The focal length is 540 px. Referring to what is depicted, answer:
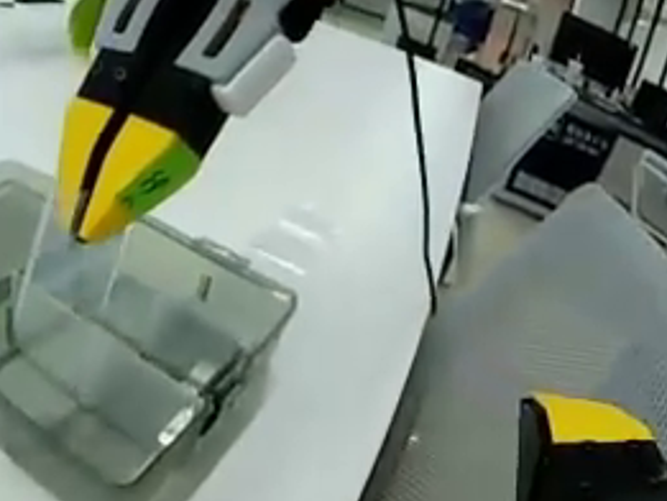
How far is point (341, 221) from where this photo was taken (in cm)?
51.3

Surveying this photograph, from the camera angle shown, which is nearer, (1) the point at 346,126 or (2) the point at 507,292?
(2) the point at 507,292

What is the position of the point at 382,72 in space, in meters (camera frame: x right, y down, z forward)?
(0.133, -0.440, 1.306)

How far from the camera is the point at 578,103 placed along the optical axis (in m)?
2.665

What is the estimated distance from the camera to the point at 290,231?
465 mm

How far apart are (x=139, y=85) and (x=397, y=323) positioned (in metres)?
0.278

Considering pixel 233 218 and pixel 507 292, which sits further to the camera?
pixel 233 218

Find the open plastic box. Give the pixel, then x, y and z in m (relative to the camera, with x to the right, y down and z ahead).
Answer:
(52, 458), at (-0.099, 0.082, 0.172)

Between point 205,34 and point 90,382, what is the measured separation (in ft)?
0.607

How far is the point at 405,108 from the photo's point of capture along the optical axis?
3.340 feet

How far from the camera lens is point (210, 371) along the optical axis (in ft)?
0.964

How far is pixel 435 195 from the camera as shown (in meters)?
0.659

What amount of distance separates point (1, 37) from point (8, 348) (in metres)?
0.658

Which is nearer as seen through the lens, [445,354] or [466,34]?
[445,354]

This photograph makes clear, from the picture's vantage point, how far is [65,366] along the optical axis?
253 mm

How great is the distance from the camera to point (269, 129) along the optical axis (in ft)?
2.196

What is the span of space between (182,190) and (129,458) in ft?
0.926

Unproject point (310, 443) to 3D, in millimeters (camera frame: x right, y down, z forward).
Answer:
(-8, 104, 279)
